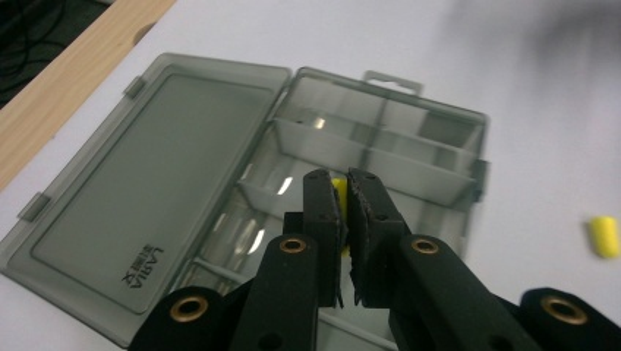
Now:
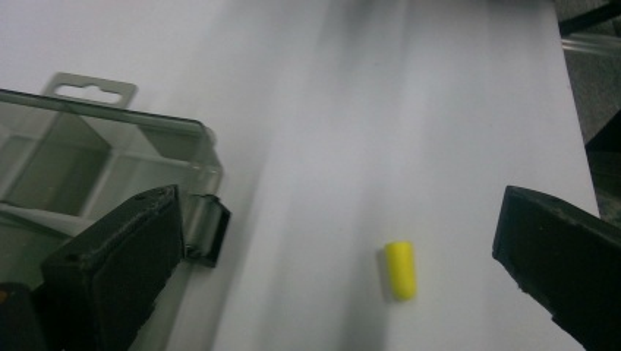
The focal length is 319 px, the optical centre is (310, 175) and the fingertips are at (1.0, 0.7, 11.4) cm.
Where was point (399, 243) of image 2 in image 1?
[607, 217]
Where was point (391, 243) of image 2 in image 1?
[597, 218]
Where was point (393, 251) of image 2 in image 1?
[599, 224]
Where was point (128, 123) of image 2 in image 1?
[424, 109]
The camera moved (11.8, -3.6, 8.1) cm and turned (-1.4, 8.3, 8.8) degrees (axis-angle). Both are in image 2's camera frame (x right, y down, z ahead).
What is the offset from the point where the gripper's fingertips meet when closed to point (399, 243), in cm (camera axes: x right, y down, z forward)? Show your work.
Same point in image 1: (607, 217)
Lens distortion: small
Without the rotation = (607, 217) rotated by (1.4, -8.3, -8.8) degrees = (532, 167)
Disparity in x = 532 - 399 = 133 px
Pixels from centre = 532 - 310 = 222 px
Depth = (focal length × move right - pixels from centre × move ahead) / disparity = (319 × 11.8 - 222 × 8.1) / 133 = (3764.2 - 1798.2) / 133 = 1966 / 133 = 14.8 cm
Right of the camera = (x - centre x) × depth / focal length = (399 - 310) × 14.8 / 319 = 4.1 cm
Down from the camera = (y - centre y) × depth / focal length = (243 - 175) × 14.8 / 319 = 3.2 cm
Offset = (right, down, depth) - fingertips = (4.1, 3.2, 14.8) - (1.0, 0.7, 11.4) = (3.1, 2.5, 3.4) cm
Would the fingertips close on that exact spot? no
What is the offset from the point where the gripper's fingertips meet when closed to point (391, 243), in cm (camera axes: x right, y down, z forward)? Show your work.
Same point in image 1: (597, 218)
Lens distortion: small
Without the rotation = (597, 218) rotated by (1.4, -8.3, -8.8) degrees = (525, 170)
Disparity in x = 525 - 391 = 134 px
Pixels from centre = 525 - 310 = 215 px
Depth = (focal length × move right - pixels from centre × move ahead) / disparity = (319 × 11.8 - 215 × 8.1) / 134 = (3764.2 - 1741.5) / 134 = 2022.7 / 134 = 15.1 cm
Right of the camera = (x - centre x) × depth / focal length = (391 - 310) × 15.1 / 319 = 3.8 cm
Down from the camera = (y - centre y) × depth / focal length = (243 - 175) × 15.1 / 319 = 3.2 cm
Offset = (right, down, depth) - fingertips = (3.8, 3.2, 15.1) - (1.0, 0.7, 11.4) = (2.8, 2.5, 3.7) cm
Would the fingertips close on that exact spot? no
